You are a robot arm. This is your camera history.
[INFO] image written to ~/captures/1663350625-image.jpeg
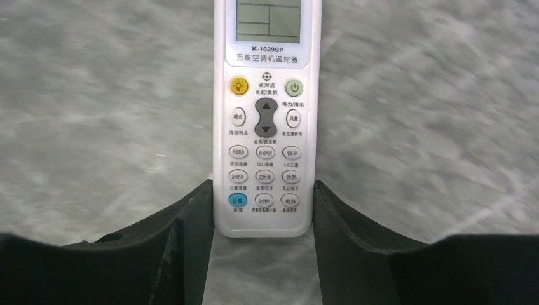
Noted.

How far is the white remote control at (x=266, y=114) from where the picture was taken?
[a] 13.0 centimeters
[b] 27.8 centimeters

a

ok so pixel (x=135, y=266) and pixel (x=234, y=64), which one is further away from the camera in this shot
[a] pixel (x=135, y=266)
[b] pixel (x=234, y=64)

b

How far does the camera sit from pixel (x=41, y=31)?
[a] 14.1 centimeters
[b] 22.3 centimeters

a

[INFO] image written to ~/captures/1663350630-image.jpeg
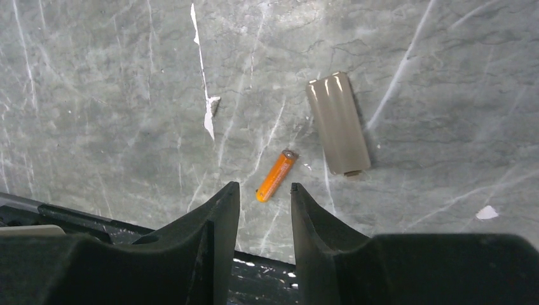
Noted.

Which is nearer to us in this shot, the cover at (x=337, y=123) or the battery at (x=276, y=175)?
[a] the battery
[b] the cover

b

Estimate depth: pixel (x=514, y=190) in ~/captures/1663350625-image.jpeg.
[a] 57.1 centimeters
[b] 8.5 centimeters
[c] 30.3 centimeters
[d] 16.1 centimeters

d

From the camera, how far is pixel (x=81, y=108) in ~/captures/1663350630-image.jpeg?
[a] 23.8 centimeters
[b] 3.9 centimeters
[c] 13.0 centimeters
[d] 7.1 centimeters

a

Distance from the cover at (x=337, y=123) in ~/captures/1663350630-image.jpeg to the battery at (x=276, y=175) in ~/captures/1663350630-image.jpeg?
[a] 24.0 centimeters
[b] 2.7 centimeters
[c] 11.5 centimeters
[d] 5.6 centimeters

d

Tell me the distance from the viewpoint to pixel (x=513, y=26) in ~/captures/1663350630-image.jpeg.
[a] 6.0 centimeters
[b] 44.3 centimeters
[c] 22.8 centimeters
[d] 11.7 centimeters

d

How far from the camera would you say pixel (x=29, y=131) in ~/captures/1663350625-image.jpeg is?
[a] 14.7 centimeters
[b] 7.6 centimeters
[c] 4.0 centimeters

a

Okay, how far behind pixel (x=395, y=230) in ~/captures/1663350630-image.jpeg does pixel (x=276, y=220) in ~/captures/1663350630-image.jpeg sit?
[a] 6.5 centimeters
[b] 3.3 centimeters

b

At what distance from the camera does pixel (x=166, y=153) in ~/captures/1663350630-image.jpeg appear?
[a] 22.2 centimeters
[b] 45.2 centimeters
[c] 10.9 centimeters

a

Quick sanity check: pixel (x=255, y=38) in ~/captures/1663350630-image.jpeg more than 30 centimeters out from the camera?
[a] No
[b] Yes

a

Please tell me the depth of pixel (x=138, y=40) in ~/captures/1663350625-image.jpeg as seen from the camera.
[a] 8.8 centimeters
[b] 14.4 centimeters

b

